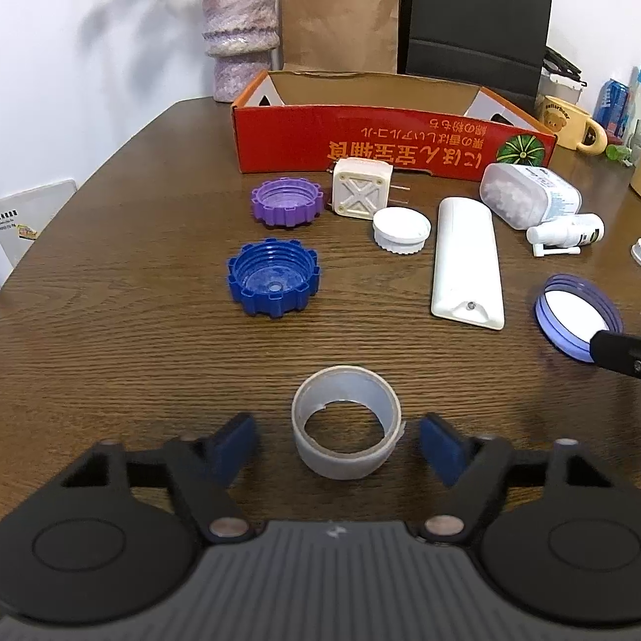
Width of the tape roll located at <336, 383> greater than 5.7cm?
nope
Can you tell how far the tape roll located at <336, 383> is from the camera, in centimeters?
roughly 16.3cm
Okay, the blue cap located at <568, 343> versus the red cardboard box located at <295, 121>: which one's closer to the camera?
the blue cap
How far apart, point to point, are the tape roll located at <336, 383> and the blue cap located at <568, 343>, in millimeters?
roughly 147mm
